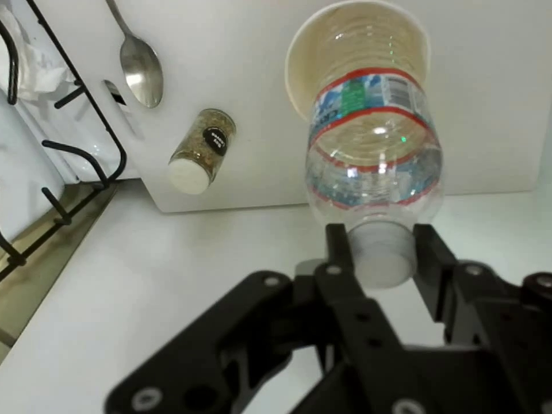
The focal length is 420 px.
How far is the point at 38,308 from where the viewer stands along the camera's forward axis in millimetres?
506

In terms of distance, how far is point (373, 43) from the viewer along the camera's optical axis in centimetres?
22.9

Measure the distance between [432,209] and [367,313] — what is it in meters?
0.099

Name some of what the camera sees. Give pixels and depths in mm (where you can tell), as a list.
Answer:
- coffee cup (299,75)
- spice jar (201,150): 386 mm
- spoon (142,69): 403 mm

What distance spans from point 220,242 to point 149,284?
0.295ft

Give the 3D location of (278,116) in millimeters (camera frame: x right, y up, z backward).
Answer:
(2, 92, -427)

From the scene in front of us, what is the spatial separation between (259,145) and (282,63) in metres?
0.099

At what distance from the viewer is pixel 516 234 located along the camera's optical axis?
38.4 centimetres

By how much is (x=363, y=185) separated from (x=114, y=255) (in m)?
0.433

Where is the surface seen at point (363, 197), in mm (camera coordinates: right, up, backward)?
(36, 4, -174)

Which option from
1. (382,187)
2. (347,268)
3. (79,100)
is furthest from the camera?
(79,100)

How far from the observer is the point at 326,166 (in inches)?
7.24

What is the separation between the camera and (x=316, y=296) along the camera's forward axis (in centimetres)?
12.0

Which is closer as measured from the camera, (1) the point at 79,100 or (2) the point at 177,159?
(2) the point at 177,159

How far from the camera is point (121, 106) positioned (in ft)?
1.502

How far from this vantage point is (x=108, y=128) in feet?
1.682

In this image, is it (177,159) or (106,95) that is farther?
(106,95)

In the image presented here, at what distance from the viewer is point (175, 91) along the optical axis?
0.433 metres
